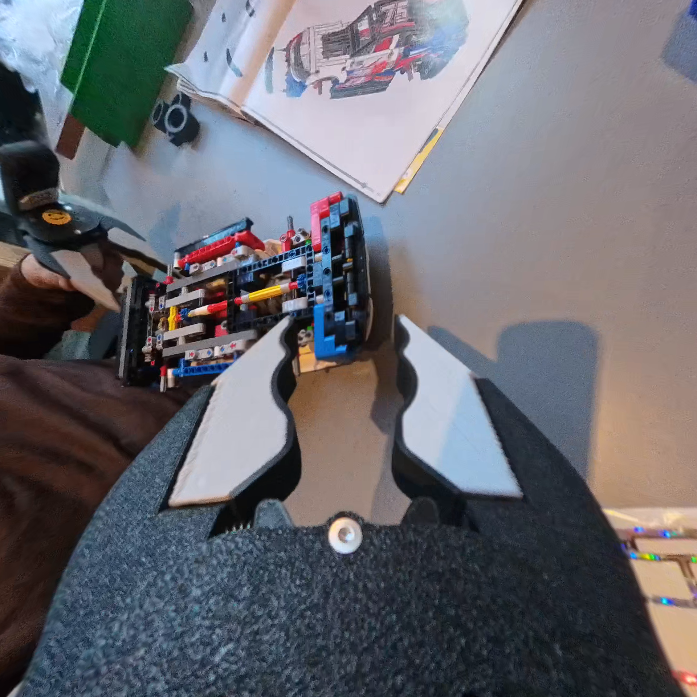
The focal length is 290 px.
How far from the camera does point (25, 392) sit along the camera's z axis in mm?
333

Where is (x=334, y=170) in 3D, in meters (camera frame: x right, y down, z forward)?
(-0.013, -0.166, 0.272)

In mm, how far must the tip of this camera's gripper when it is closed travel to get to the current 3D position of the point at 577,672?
131

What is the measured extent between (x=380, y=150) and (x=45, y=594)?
19.53 inches

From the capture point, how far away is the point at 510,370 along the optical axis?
17.7cm

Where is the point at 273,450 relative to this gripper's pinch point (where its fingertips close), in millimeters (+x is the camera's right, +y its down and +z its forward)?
(-18, 39, -82)

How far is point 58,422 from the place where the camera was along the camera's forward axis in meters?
0.328

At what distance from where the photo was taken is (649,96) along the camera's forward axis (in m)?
0.156

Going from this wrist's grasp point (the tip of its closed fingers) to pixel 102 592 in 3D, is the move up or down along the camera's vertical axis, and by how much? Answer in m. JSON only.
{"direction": "down", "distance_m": 0.054}

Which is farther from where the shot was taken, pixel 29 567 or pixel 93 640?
pixel 29 567

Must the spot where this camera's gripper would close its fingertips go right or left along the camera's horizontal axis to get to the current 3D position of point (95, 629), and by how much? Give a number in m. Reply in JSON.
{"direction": "left", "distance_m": 0.038}

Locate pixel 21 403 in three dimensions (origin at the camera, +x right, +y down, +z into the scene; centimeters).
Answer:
(-36.0, 6.1, 32.2)

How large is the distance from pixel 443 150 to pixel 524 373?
17.3cm

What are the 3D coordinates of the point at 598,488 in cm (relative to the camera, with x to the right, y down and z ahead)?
(12.7, 7.1, 14.8)

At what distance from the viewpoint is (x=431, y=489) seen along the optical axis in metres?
0.067

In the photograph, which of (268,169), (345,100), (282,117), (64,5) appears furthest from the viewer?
(64,5)

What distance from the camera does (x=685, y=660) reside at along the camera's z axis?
4.93 inches

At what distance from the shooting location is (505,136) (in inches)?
7.71

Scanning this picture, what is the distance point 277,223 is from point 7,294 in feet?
1.341

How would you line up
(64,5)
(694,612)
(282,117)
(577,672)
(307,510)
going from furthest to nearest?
(64,5), (282,117), (307,510), (694,612), (577,672)

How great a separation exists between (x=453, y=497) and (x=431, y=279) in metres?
0.175

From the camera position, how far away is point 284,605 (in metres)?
0.043

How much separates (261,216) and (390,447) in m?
0.288

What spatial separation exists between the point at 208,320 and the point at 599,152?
302mm

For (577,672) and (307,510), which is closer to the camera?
(577,672)

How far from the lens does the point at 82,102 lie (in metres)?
0.515

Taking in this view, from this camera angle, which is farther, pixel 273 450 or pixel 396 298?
pixel 396 298
